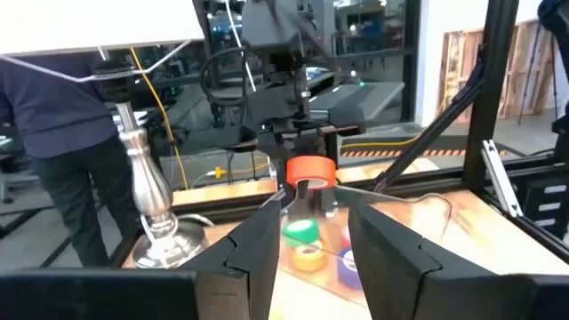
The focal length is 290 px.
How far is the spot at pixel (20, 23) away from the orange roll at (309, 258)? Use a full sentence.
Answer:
Measured in 3D, the distance from the spot at pixel (20, 23) to the orange roll at (309, 258) is 0.437 m.
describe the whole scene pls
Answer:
A wrist or gripper camera looks over a light wooden table in a lab or workshop, with dark gripper fingers in the foreground. Another robot arm holds an orange-red roll above several colorful rolls, and a shiny silver stand is on the left. Behind it are a person in dark clothes, glass panels and an unfinished wood-framed wall.
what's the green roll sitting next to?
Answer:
It's next to a yellow-orange roll on the wooden table, with a purple-blue one close by.
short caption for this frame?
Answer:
Robot arm holding an orange-red roll above a wooden table of colorful rolls, seen between dark gripper fingers.
